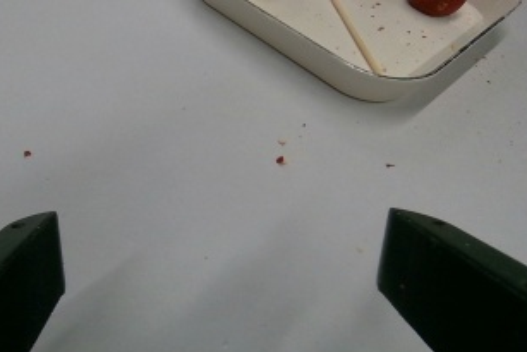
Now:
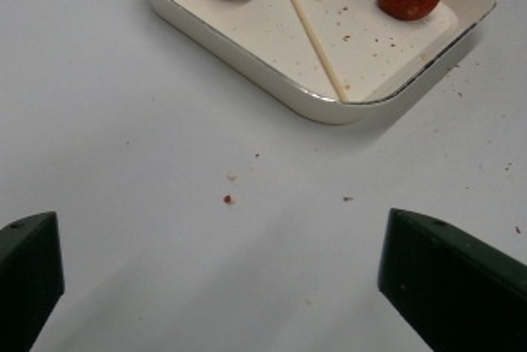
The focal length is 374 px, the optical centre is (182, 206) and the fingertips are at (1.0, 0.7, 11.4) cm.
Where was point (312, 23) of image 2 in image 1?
[348, 15]
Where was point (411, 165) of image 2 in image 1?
[446, 140]
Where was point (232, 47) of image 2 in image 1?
[277, 25]
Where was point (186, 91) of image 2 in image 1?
[234, 68]
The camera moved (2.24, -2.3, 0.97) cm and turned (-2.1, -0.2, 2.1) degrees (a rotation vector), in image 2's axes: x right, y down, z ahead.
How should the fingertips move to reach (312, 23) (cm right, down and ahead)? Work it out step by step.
Same point in image 1: (348, 15)
Lens distortion: small
With the camera's turn undone = (348, 15) rotated by (2.1, 0.2, -2.1) degrees = (345, -9)
Parallax in x = 345 − 312 = 33 px
Pixels from centre = 345 − 182 = 163 px
Depth = (focal length × move right − pixels from centre × move ahead) ÷ parallax = (374 × 2.24 − 163 × 0.97) ÷ 33 = (837.76 − 158.11) ÷ 33 = 679.65 ÷ 33 = 20.6 cm
Right of the camera = (x − centre x) × depth ÷ focal length = (312 − 182) × 20.6 ÷ 374 = 7.2 cm
Down from the camera = (y − centre y) × depth ÷ focal length = (23 − 206) × 20.6 ÷ 374 = -10.1 cm
From the fingertips = (right, down, depth) − fingertips = (7.2, -10.1, 20.6) − (1.0, 0.7, 11.4) = (6.2, -10.8, 9.2) cm
Is that point where the fingertips would close? no
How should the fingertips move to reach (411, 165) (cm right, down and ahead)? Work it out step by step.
Same point in image 1: (446, 140)
Lens distortion: small
With the camera's turn undone = (446, 140) rotated by (2.1, 0.2, -2.1) degrees = (447, 116)
Parallax in y = 116 − 165 = -49 px
Pixels from centre = 116 − 206 = -90 px
Depth = (focal length × move down − pixels from centre × move ahead) ÷ parallax = (374 × (-2.3) − (-90) × 0.97) ÷ (-49) = (-860.2 − (-87.3)) ÷ (-49) = -772.9 ÷ (-49) = 15.8 cm
Right of the camera = (x − centre x) × depth ÷ focal length = (411 − 182) × 15.8 ÷ 374 = 9.7 cm
Down from the camera = (y − centre y) × depth ÷ focal length = (165 − 206) × 15.8 ÷ 374 = -1.7 cm
From the fingertips = (right, down, depth) − fingertips = (9.7, -1.7, 15.8) − (1.0, 0.7, 11.4) = (8.7, -2.4, 4.4) cm
Is that point where the fingertips would close? no
